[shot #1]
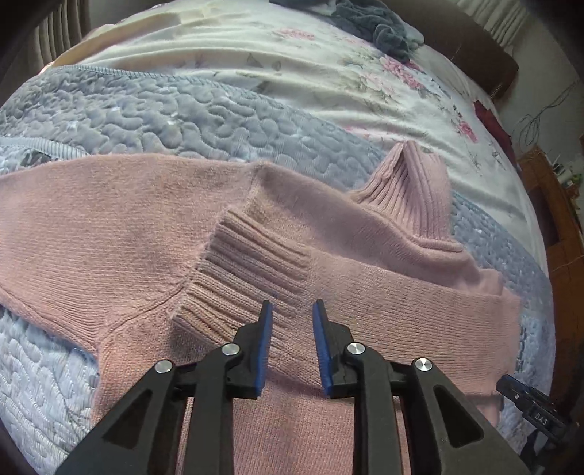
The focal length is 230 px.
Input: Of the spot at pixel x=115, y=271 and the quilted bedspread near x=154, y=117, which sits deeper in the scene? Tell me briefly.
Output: It would be the quilted bedspread near x=154, y=117.
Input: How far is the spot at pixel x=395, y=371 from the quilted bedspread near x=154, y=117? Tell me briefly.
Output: About 266 mm apart.
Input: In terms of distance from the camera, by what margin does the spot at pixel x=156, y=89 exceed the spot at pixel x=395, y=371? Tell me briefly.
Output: Roughly 103 mm farther from the camera.
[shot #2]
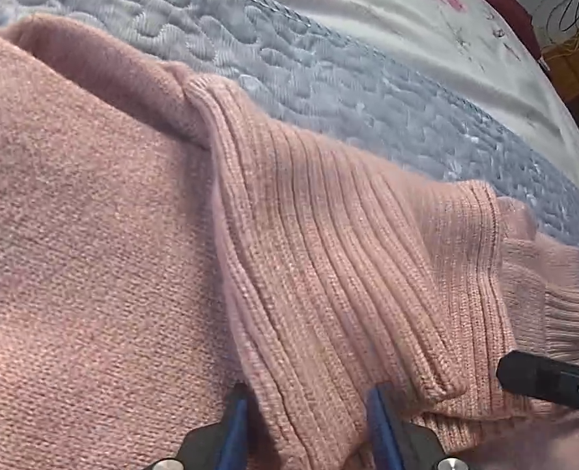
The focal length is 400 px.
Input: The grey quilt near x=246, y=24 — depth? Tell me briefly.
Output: The grey quilt near x=246, y=24 sits about 233 mm away.
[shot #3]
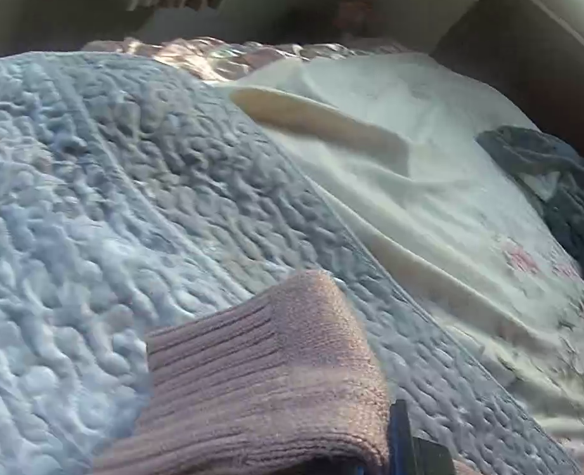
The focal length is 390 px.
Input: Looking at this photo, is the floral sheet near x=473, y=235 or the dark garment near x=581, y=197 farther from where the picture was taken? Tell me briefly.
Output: That's the dark garment.
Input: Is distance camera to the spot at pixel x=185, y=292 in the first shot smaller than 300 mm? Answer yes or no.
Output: Yes
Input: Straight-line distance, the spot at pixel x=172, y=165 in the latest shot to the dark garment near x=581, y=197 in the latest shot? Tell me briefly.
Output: It's about 1047 mm.
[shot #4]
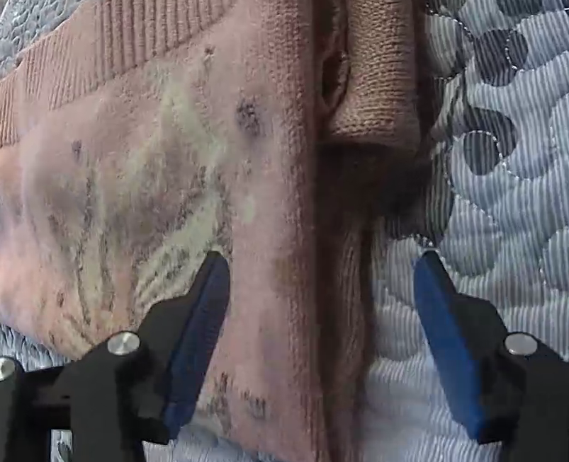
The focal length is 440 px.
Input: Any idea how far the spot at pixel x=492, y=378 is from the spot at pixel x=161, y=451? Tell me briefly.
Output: Around 211 mm.
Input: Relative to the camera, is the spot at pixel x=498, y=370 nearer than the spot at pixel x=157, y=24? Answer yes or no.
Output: Yes
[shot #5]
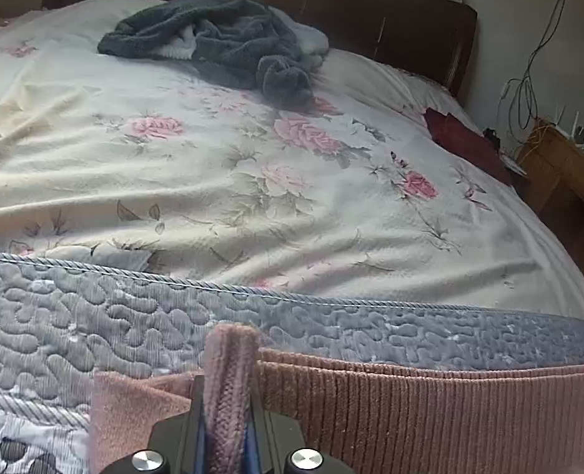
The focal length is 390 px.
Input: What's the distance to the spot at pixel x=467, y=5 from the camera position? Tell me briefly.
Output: Its depth is about 1416 mm.
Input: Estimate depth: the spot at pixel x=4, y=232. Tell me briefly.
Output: About 321 mm from the camera.
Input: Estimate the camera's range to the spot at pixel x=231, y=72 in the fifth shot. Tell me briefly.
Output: Approximately 853 mm.
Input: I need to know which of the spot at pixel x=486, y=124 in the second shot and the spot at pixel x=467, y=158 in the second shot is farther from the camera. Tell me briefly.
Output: Looks like the spot at pixel x=486, y=124 in the second shot.
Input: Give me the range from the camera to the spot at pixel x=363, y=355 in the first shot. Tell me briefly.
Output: The depth is 73 mm.
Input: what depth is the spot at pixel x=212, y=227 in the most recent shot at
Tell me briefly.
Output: 450 mm or so.
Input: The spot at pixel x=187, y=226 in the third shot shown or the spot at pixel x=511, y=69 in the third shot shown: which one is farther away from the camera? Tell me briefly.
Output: Probably the spot at pixel x=511, y=69 in the third shot shown.
